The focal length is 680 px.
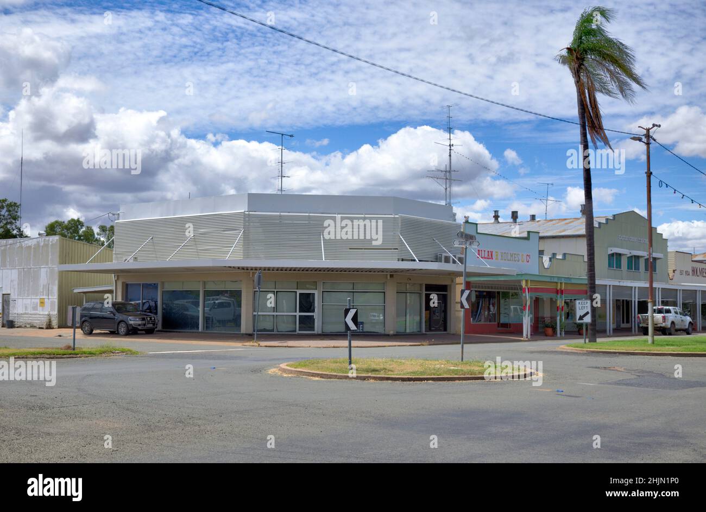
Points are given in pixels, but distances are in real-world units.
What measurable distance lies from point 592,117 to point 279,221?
14.7 metres

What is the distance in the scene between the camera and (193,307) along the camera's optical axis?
3397 cm

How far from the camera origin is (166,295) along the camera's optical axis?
1379 inches

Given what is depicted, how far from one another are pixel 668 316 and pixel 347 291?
21531 millimetres

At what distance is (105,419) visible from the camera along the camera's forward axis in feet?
31.4

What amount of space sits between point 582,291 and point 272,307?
20.8 m

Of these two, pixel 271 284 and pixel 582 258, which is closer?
pixel 271 284

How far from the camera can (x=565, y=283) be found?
40.3m

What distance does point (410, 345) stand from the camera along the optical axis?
2805 centimetres

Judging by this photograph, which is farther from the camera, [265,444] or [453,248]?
[453,248]

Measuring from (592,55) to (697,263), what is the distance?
48231mm

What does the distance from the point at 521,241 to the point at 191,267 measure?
68.0 ft

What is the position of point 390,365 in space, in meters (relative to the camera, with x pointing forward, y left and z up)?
(17.06, -0.94, -2.77)

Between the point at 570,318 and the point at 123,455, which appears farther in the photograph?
the point at 570,318

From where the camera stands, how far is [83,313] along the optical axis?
3369 centimetres

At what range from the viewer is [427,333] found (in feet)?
113

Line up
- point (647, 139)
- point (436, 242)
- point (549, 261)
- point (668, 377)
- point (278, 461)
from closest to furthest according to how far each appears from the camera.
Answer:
point (278, 461) < point (668, 377) < point (647, 139) < point (436, 242) < point (549, 261)

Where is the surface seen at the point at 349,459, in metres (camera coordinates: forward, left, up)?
(7.38, 0.04, -2.22)

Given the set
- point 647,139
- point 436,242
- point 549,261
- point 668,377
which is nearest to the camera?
point 668,377

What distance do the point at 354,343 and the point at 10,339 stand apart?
15.0m

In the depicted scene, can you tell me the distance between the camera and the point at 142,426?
29.9 ft

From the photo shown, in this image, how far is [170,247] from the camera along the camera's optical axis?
34625 millimetres

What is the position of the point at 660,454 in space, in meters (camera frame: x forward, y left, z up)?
(7.85, -3.57, -2.30)
